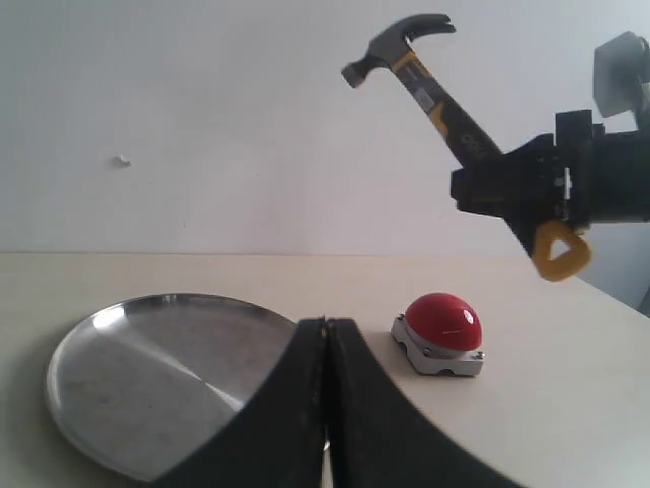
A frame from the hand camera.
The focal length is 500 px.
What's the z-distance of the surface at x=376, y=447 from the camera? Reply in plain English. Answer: The scene depth at the surface at x=376, y=447 is 2.7 in.
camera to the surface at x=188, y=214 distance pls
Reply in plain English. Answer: In camera coordinates, the surface at x=188, y=214 has a depth of 26.3 in.
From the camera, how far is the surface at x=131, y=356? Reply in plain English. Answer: From the viewpoint of this photo, the surface at x=131, y=356 is 18.3 in away.
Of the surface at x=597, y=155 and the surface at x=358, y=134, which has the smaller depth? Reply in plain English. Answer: Of the surface at x=597, y=155 and the surface at x=358, y=134, the lower depth value goes to the surface at x=597, y=155.
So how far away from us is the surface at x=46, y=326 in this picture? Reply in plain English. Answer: The z-distance from the camera to the surface at x=46, y=326 is 19.0 in.
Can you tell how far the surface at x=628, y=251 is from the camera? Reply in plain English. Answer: The z-distance from the camera to the surface at x=628, y=251 is 48.6 in.
